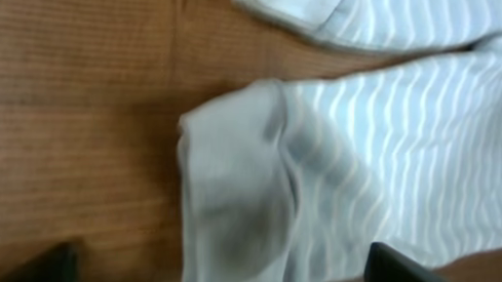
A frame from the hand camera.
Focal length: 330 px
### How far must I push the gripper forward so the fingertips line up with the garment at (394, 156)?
I'd say 6.0cm.

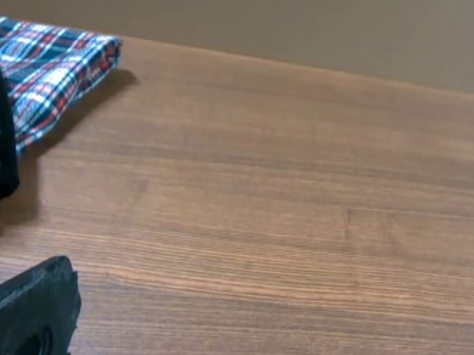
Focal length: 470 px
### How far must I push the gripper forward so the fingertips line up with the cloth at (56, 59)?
I'd say 34.0cm.

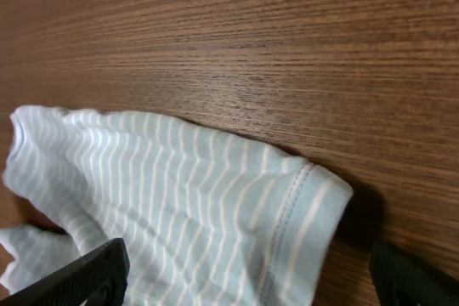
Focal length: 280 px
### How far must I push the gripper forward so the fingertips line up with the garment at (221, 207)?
I'd say 4.0cm.

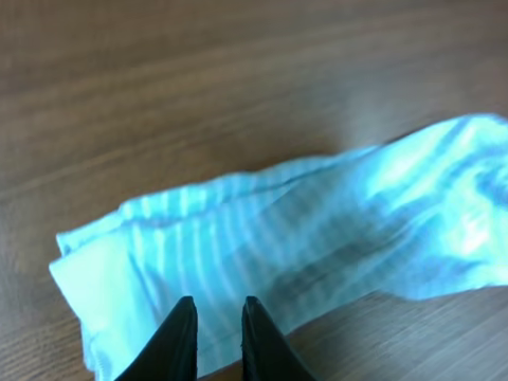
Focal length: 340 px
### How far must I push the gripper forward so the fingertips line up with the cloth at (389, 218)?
I'd say 11.9cm.

